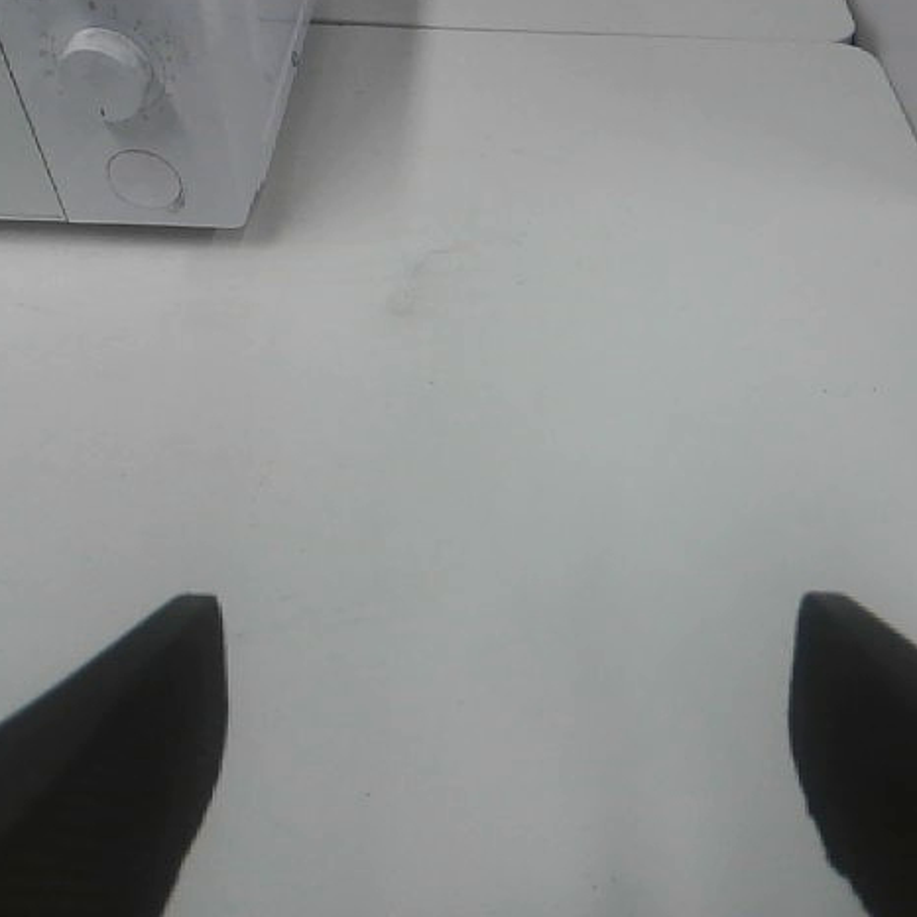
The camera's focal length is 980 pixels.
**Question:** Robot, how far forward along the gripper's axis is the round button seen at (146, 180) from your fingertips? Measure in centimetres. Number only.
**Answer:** 40.1

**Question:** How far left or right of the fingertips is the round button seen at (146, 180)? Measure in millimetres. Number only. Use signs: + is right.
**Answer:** -173

